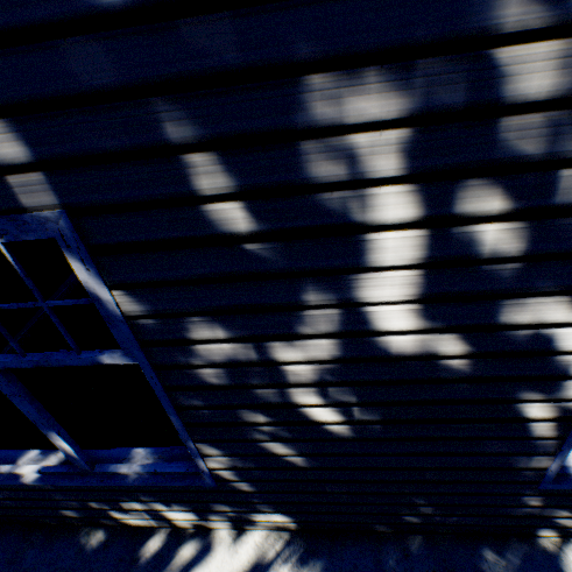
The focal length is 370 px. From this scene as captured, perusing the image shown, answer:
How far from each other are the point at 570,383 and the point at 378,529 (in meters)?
1.94

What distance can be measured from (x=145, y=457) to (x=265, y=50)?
2816mm

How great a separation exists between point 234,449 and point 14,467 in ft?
6.18

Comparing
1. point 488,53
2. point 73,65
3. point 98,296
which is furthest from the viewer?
point 98,296

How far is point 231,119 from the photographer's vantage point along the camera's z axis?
3.84 ft

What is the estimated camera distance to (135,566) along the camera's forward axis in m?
2.90

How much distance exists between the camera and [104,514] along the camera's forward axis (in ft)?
9.98

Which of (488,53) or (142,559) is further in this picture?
(142,559)

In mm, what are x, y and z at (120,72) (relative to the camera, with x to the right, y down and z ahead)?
(-467, -598, 1131)

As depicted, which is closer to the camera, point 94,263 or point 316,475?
point 94,263

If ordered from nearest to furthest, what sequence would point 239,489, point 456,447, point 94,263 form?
point 94,263
point 456,447
point 239,489

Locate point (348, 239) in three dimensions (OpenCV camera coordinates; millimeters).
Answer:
(229, -162, 1357)

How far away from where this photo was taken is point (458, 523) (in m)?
2.60

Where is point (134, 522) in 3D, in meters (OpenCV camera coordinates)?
(-1.30, 2.05, 3.09)

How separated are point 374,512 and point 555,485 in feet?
3.90

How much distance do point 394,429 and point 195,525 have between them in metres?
2.13

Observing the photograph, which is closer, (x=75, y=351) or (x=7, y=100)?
(x=7, y=100)

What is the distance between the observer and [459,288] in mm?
1429

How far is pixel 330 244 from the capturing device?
4.51ft

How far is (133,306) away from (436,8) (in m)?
1.46

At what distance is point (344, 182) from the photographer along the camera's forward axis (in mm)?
1241

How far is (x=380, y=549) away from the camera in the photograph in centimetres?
272

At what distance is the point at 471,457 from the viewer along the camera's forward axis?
208 centimetres
